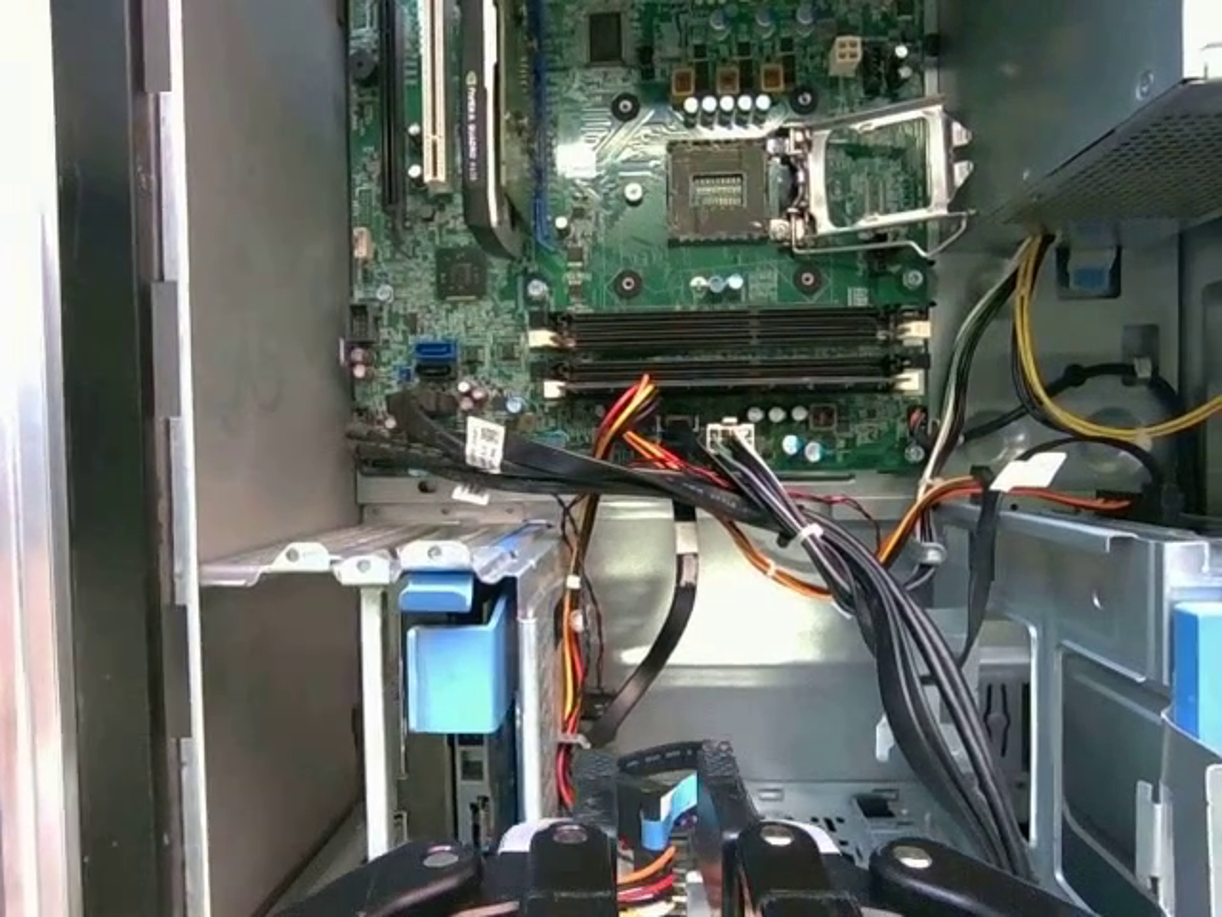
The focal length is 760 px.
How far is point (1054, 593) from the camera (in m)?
0.216
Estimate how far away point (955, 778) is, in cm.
20.9
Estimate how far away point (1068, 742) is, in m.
0.222
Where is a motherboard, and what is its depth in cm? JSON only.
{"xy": [608, 191], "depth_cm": 31.9}
